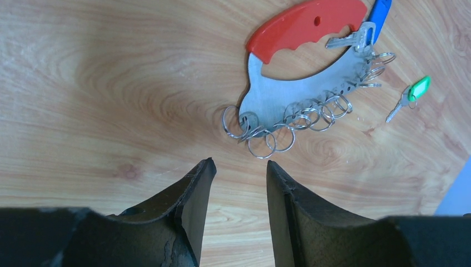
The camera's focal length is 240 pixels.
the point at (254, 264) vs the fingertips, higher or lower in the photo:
lower
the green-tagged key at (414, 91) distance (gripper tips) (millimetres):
275
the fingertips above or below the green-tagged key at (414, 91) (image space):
below
